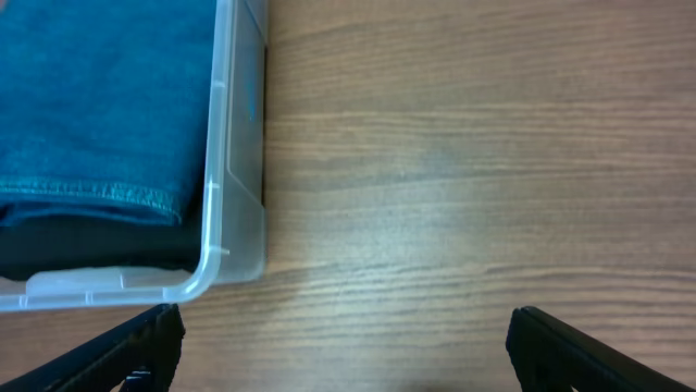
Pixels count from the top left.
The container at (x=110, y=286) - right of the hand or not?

No

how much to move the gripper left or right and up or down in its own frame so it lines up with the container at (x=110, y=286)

Left by 16.1 centimeters and down by 8.6 centimeters

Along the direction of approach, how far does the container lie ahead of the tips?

Approximately 11.8 centimeters

